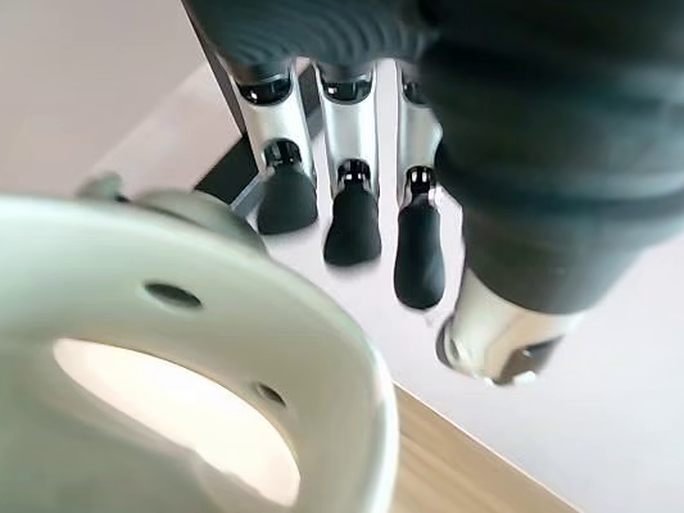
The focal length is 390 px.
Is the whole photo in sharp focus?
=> No, much of it looks soft and blurry.
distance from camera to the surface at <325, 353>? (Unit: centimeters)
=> 9.1 cm
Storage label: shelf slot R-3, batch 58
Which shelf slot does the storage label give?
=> R-3
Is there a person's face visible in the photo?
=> No, there isn't.
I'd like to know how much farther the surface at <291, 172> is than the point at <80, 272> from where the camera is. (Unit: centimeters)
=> 7.0 cm
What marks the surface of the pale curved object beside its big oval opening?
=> It has small dark oval holes near the opening.
